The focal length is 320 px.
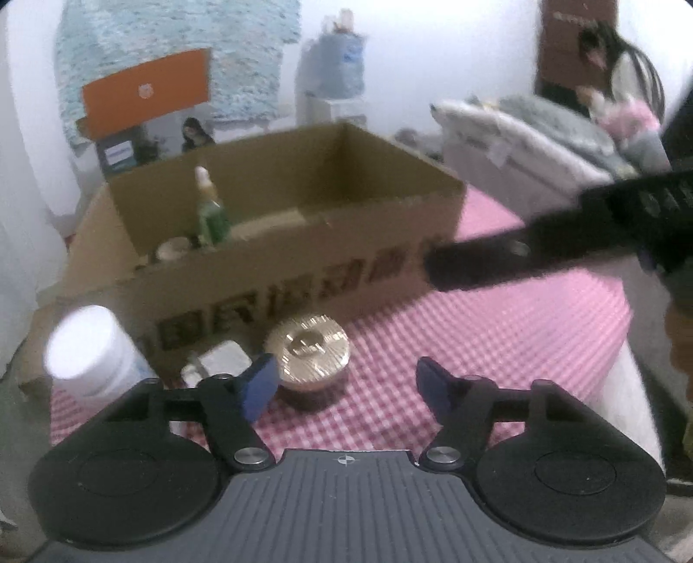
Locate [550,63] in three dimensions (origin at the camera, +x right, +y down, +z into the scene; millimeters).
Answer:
(1780, -1920, 1906)

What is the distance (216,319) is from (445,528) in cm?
18.6

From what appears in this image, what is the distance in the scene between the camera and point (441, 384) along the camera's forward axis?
104 mm

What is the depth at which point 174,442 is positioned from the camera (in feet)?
0.189

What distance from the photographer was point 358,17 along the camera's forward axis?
1343 millimetres

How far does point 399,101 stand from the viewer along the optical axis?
1825 mm

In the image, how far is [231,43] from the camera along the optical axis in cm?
118.9

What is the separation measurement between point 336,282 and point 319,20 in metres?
1.749

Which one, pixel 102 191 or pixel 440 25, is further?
pixel 440 25

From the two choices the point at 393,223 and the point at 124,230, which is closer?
the point at 393,223

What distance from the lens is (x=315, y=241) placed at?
18.9 centimetres

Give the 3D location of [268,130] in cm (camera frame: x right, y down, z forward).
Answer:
(-43.7, -83.8, 160.4)

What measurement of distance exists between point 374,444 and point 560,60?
3140mm

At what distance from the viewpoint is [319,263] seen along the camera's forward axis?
8.01 inches

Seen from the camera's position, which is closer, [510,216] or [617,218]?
[617,218]

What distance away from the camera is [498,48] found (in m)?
1.816

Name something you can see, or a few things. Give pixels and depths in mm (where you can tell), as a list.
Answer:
- gold-lidded jar [312,353]
- bed [541,129]
- green dropper bottle [210,212]: 282 mm
- cardboard box [302,264]: 198 mm
- white charger block [223,361]
- white bottle [90,351]

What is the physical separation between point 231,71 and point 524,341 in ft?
5.543
